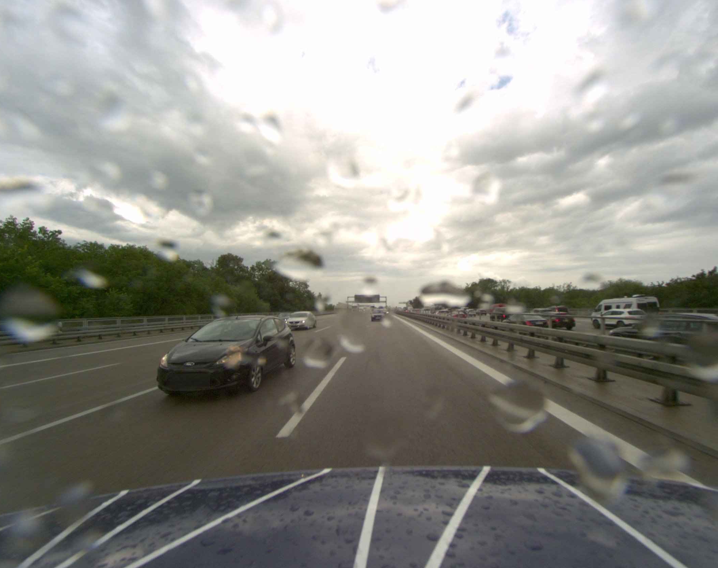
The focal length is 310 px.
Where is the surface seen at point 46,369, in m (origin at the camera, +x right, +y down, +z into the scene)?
(-9.84, 2.78, 10.48)

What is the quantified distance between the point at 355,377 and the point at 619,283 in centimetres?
6219

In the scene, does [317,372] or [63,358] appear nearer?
[317,372]

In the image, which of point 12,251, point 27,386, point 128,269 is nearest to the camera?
point 27,386

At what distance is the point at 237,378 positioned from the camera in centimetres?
551

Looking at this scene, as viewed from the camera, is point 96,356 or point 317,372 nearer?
point 317,372

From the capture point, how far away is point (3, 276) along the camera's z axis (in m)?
21.1

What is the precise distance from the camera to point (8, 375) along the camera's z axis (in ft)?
32.1

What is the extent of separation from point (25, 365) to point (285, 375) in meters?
10.5

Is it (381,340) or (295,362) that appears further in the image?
(381,340)

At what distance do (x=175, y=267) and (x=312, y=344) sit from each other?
86.1 feet

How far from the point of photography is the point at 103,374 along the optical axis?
9.18 m

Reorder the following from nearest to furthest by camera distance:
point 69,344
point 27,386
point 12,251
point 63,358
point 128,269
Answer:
1. point 27,386
2. point 63,358
3. point 69,344
4. point 12,251
5. point 128,269

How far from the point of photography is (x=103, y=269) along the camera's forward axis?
3682 centimetres

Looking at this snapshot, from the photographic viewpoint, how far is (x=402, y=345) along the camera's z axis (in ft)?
41.3

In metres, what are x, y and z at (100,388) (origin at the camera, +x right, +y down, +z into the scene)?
(-5.95, 2.45, 7.51)

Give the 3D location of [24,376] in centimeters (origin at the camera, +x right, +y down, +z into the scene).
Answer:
(-958, 272, 954)

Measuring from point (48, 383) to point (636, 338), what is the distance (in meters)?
18.5

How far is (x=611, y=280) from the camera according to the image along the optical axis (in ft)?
201

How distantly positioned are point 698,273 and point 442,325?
166 ft

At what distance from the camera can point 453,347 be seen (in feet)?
37.1

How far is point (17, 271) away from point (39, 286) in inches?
51.9

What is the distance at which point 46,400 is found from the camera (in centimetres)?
660
